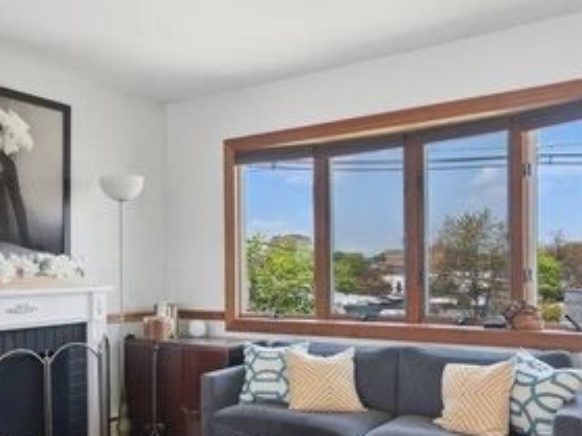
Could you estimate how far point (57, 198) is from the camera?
3.99 meters

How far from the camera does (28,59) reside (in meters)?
3.90

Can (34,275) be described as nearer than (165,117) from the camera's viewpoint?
Yes

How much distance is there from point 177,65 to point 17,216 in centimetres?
139

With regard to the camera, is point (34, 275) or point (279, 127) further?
point (279, 127)

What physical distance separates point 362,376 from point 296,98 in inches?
77.3

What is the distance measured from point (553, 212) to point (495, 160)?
0.45 m

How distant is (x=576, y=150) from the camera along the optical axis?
357 cm

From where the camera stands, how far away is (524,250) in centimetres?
365

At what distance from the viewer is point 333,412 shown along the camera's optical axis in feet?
11.1

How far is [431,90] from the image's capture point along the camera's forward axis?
390 cm

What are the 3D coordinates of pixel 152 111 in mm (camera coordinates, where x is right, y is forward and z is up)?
(-1084, 4899, 811)

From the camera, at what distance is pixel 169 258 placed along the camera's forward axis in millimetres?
4927

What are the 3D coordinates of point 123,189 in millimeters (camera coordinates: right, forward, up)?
(-1096, 4046, 171)

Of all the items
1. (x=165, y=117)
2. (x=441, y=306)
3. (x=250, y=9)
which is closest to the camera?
(x=250, y=9)

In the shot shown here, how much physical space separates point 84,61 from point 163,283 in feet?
5.87

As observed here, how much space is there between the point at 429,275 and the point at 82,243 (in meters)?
2.30

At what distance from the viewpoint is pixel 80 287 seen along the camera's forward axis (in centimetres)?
372

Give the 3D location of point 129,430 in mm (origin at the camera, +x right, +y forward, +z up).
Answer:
(-1127, 4167, -1487)

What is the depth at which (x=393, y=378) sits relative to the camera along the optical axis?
3.53 m

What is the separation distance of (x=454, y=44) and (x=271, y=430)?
7.99 ft

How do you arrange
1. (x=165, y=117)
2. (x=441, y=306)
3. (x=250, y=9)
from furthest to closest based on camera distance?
(x=165, y=117), (x=441, y=306), (x=250, y=9)

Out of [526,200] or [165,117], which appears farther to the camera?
[165,117]
